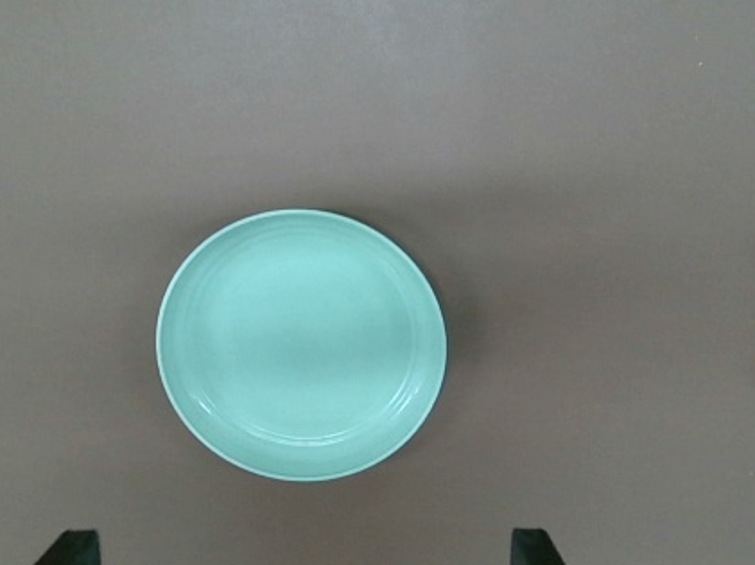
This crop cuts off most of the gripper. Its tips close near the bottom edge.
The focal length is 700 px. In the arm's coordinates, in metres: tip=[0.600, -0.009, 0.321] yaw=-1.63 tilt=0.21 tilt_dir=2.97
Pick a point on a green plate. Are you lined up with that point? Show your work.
Green plate: at (300, 332)
Spot straight below the gripper: (345, 238)
Offset right in the picture ≈ -0.034 m
Offset up in the picture ≈ -0.069 m
Picture right, in the arm's axes = (cos(yaw), sin(yaw)) = (cos(-1.63), sin(-1.63)) = (-0.059, -0.998)
Picture up, in the arm's axes = (-sin(yaw), cos(yaw)) = (0.998, -0.059)
Move = offset right * picture right + offset up * picture up = -0.034 * (-0.059, -0.998) + (-0.069) * (0.998, -0.059) = (-0.067, 0.038) m
New position = tip + move = (0.600, -0.009) + (-0.067, 0.038) = (0.533, 0.029) m
Length of the move = sqrt((-0.067)^2 + 0.038^2) = 0.077 m
Lined up (within 0.02 m)? 0.077 >= 0.02, so no
